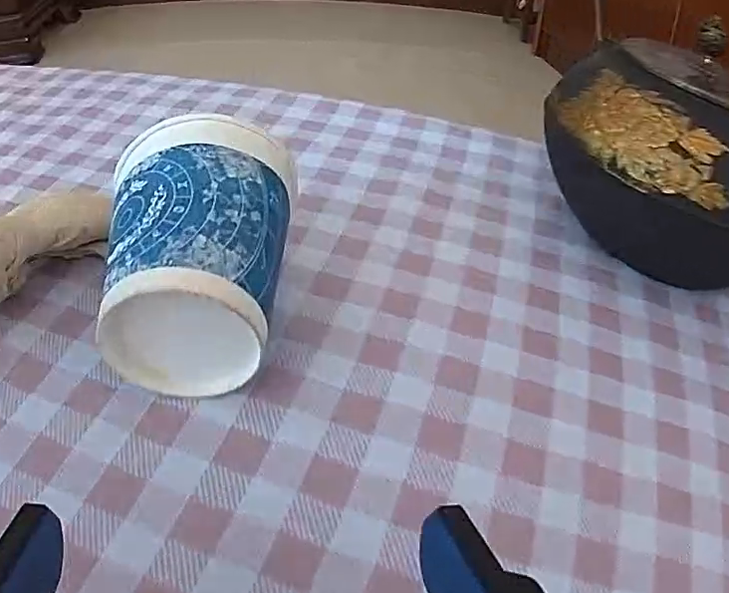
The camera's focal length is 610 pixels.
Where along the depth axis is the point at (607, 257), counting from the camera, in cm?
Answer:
Around 28.8 cm.
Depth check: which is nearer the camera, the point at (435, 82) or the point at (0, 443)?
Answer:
The point at (0, 443).
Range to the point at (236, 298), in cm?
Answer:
Around 17.0 cm.
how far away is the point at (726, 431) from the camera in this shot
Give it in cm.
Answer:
Around 20.9 cm.
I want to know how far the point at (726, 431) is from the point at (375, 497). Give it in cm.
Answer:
Around 14.7 cm.
